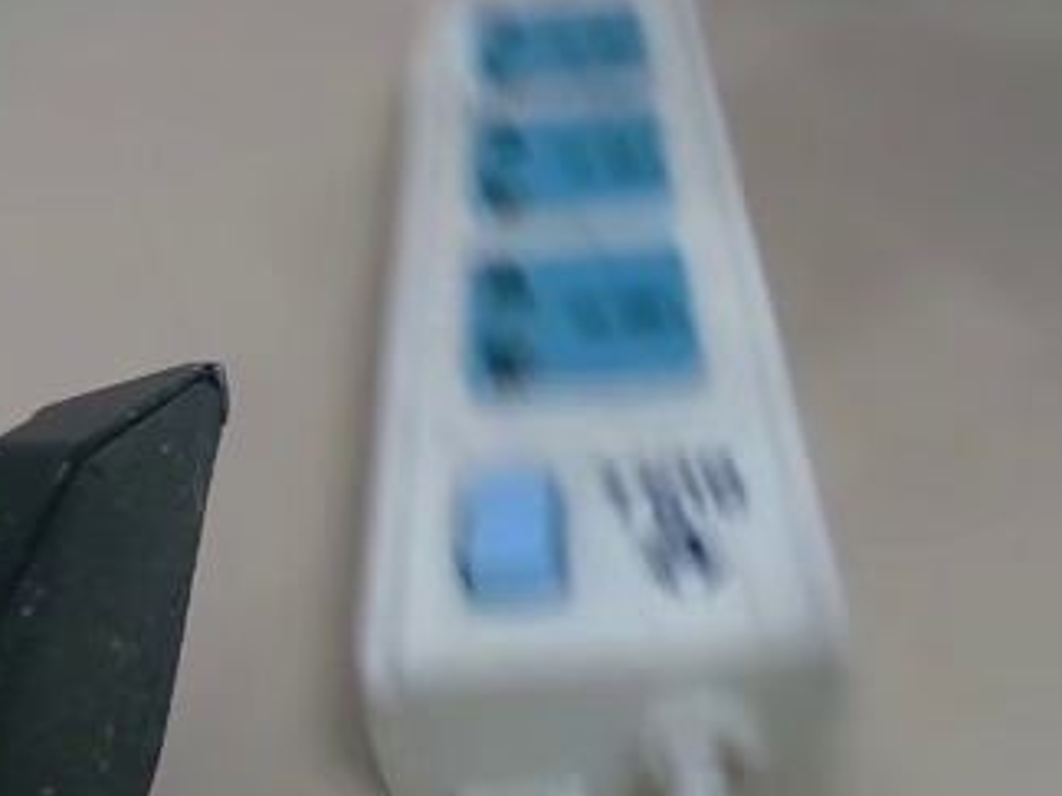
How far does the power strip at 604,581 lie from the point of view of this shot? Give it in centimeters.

15.2 centimeters

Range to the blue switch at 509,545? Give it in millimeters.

153 millimeters

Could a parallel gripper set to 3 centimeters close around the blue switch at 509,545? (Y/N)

Y

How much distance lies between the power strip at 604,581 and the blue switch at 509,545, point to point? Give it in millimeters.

12 millimeters

